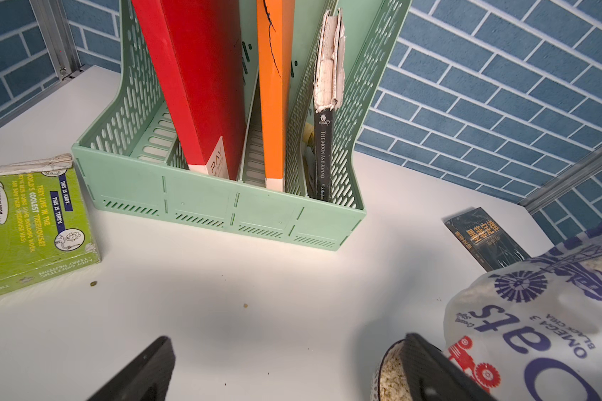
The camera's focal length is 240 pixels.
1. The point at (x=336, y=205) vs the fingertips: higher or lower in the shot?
higher
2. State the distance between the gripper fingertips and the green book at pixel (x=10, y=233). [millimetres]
291 mm
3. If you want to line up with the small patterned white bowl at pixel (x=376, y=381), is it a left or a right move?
right
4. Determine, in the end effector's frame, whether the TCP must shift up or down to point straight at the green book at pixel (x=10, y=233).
down
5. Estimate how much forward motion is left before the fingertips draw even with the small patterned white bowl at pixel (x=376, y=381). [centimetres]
6.3 cm
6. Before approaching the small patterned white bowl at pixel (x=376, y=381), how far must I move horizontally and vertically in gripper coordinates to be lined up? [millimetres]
right 80 mm / down 145 mm
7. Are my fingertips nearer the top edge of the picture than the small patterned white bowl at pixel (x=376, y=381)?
yes
